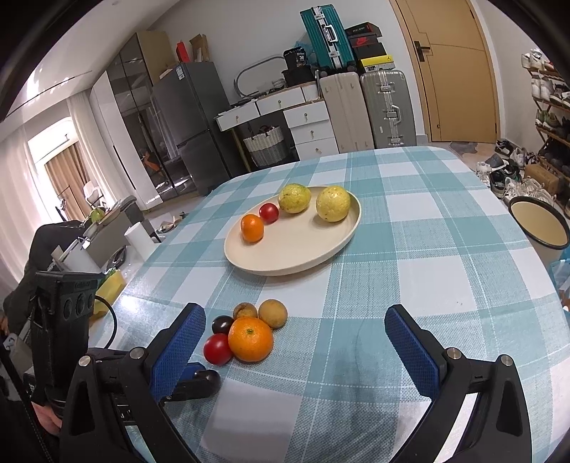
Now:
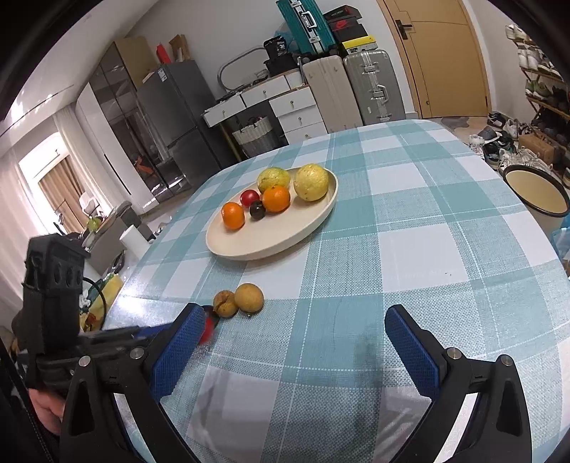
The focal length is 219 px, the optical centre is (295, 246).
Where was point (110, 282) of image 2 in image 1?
[112, 277]
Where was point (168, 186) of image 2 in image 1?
[174, 185]
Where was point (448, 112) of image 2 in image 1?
[457, 137]
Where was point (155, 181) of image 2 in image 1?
[160, 178]
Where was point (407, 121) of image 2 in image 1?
[422, 148]
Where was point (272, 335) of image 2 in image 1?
[295, 352]
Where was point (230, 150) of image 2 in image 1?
[239, 156]
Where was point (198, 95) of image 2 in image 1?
[213, 98]
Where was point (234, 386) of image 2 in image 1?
[254, 400]
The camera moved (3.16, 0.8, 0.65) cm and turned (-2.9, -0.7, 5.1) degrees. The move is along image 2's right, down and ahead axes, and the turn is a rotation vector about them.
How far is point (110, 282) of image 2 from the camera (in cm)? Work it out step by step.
Same point in image 1: (112, 277)
Lens distortion: too large to triangulate
Depth by eye ≈ 50.5 cm
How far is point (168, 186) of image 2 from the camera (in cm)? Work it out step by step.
Same point in image 1: (174, 185)
Lens distortion: too large to triangulate
Depth by eye ≈ 260.5 cm
